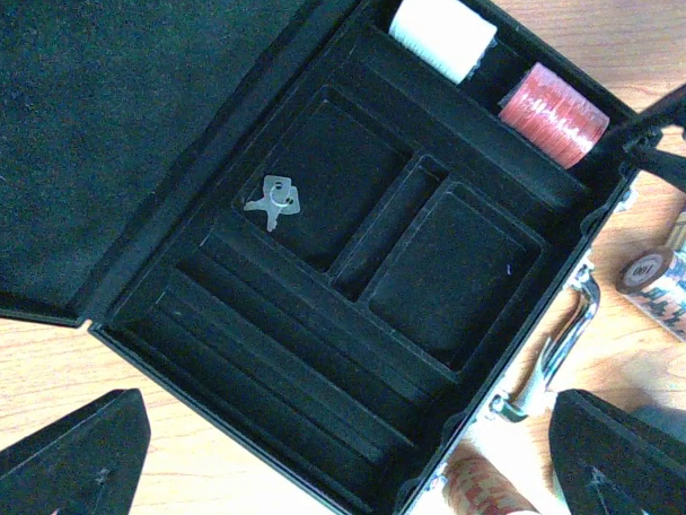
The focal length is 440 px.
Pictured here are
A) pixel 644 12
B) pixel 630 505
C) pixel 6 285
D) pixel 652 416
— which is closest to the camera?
pixel 630 505

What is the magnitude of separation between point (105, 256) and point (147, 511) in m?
0.16

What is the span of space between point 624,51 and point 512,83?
0.10 meters

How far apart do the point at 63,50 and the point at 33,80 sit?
0.64 inches

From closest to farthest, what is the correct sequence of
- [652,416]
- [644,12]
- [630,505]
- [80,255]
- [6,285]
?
[630,505] < [6,285] < [80,255] < [652,416] < [644,12]

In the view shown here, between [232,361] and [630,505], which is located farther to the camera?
[232,361]

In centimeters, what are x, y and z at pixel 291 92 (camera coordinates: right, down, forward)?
(-3.0, -9.7, 25.9)

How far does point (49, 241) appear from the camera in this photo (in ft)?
0.66

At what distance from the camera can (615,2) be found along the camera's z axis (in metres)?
0.31

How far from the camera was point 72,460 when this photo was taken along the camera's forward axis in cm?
7.0

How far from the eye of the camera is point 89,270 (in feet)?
0.75

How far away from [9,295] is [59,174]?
0.06 metres

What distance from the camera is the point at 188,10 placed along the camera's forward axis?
0.20m

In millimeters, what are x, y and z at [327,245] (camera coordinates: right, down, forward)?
(-9, -7, 276)

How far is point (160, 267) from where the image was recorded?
249 mm

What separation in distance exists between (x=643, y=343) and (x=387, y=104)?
0.23 meters

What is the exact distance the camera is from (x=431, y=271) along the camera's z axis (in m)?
0.28

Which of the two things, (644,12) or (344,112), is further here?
(644,12)

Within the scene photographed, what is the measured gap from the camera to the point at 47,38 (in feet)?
0.52

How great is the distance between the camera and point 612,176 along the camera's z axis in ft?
0.86

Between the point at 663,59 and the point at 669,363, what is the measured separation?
212 mm

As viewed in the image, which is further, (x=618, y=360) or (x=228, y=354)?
(x=618, y=360)

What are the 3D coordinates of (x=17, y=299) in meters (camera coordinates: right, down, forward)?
(-0.147, 0.019, 0.197)
